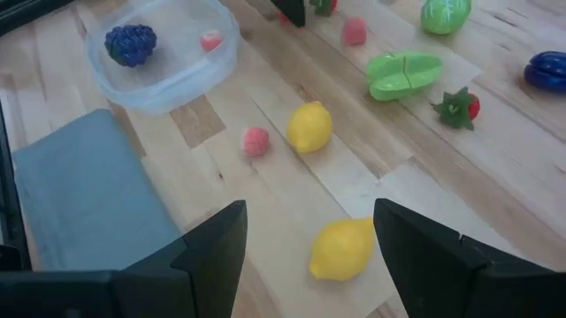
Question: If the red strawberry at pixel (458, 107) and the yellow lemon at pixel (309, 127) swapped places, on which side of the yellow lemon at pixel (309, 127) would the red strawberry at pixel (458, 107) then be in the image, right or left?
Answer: left

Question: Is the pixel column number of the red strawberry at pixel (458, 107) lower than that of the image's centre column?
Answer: no

